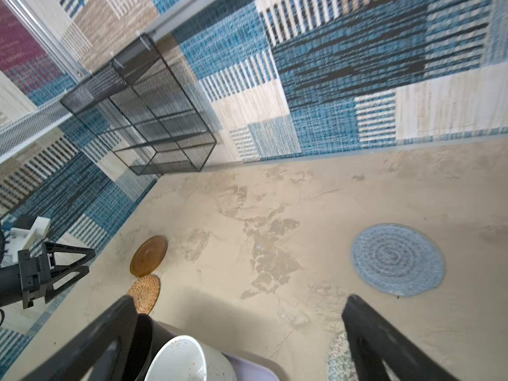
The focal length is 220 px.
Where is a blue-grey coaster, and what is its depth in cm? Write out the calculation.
Location: (397, 259)
Edges: (386, 293), (409, 227)
Apparent size = √((409 − 386)² + (293 − 227)²) = 70 px
True size ≈ 10.4 cm
Depth = focal length × true size / apparent size = 220 × 10.4 / 70 = 32.7 cm
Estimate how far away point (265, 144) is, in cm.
62.3
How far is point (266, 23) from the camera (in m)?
0.420
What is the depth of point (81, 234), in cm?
72.4
